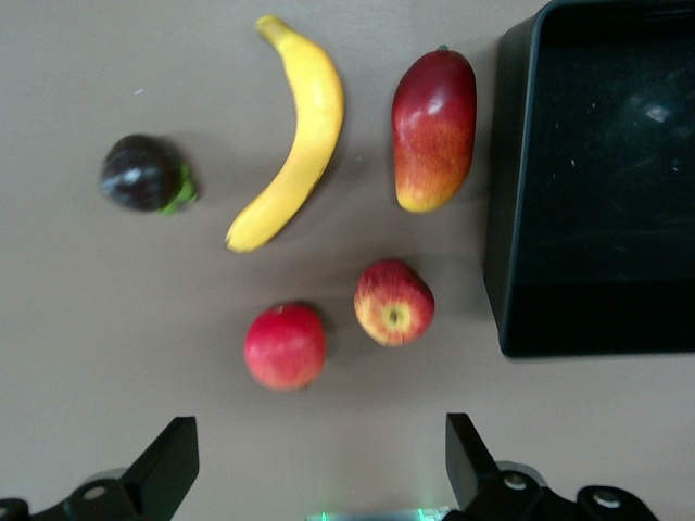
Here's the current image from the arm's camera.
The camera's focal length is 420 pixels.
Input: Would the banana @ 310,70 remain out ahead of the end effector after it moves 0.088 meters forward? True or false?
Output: true
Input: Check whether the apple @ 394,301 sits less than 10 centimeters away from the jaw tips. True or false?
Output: false
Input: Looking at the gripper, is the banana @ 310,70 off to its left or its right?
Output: left
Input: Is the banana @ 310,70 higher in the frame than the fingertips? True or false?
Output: true
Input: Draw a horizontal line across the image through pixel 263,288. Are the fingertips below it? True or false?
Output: true
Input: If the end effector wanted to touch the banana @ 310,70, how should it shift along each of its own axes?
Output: left 0.020 meters, up 0.193 meters, forward 0.162 meters
